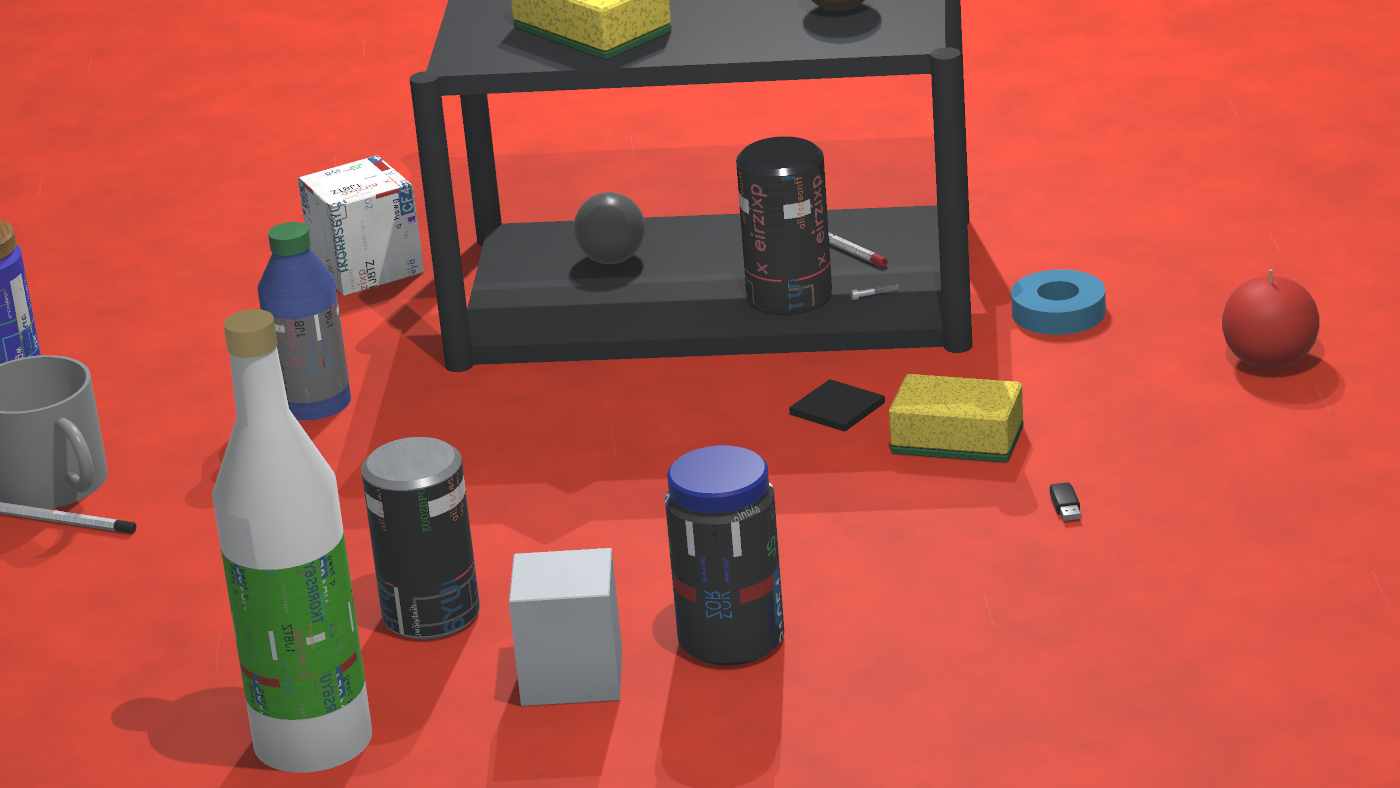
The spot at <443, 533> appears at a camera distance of two hundred twenty-six centimetres.
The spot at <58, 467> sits two hundred forty-eight centimetres from the camera.
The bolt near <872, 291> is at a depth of two hundred sixty-five centimetres.
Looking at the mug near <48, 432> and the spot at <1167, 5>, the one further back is the spot at <1167, 5>.
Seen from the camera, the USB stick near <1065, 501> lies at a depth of two hundred thirty-eight centimetres.
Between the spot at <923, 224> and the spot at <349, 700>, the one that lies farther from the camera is the spot at <923, 224>.
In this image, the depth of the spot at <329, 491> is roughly two hundred eleven centimetres.
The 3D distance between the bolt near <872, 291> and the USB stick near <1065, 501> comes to thirty-three centimetres.
